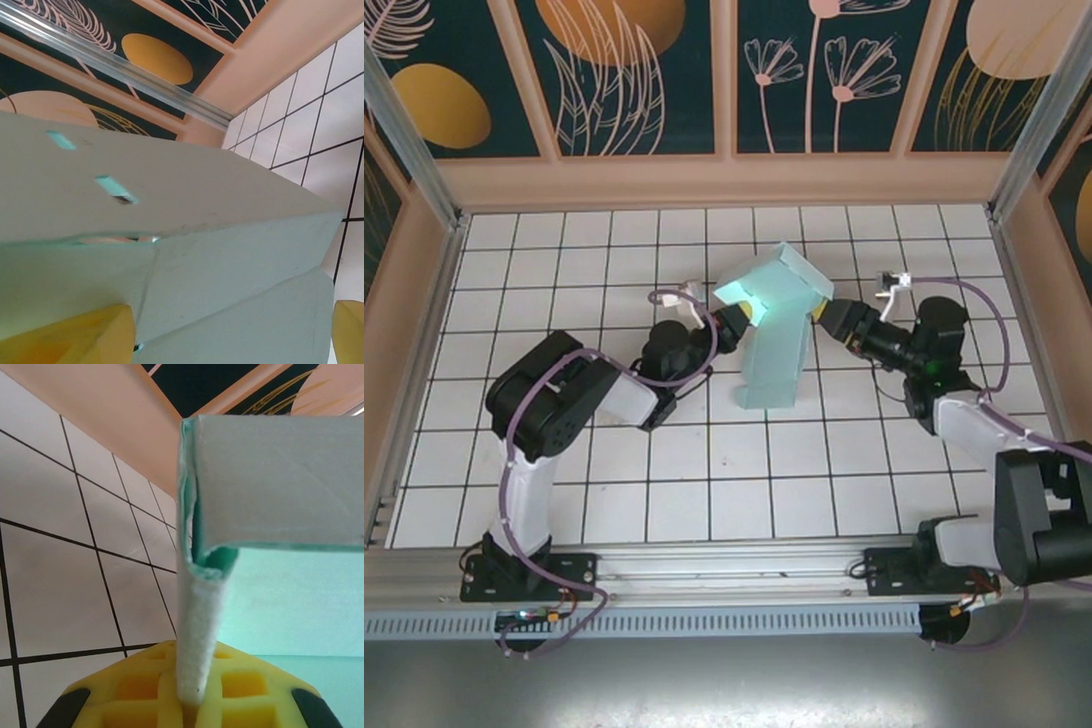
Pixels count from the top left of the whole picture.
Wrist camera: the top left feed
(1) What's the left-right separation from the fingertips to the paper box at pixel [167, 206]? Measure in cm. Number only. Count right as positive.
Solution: -2.1
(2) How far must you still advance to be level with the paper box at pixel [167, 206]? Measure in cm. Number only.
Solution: 2.8
